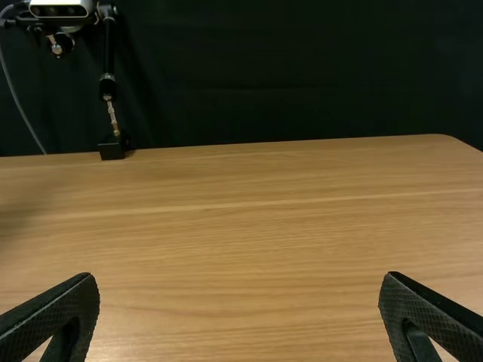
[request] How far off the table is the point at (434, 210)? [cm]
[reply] 0.0
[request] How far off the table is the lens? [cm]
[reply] 23.9
